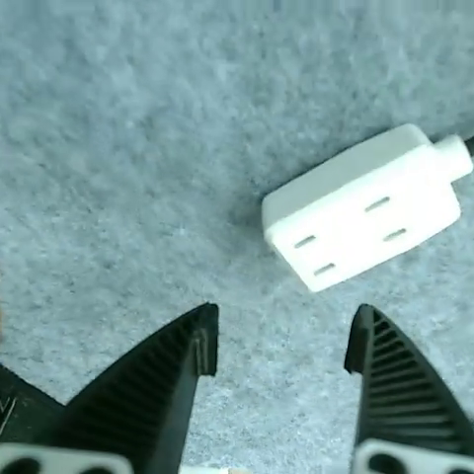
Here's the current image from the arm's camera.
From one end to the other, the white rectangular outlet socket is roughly 5.9 centimeters.
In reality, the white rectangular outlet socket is 3.5 centimeters wide.
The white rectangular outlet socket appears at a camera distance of 12.4 centimeters.
